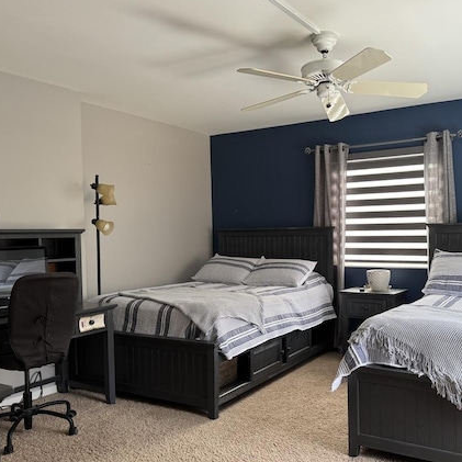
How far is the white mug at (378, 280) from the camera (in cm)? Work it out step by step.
Endpoints: (366, 279), (390, 279)
Real size ~ 22.4 cm
Size in pixels = 390 - 366 = 24 px
Focal length ~ 500 px
Depth = focal length * real size / size in pixels = 500 * 22.4 / 24 = 466.7 cm
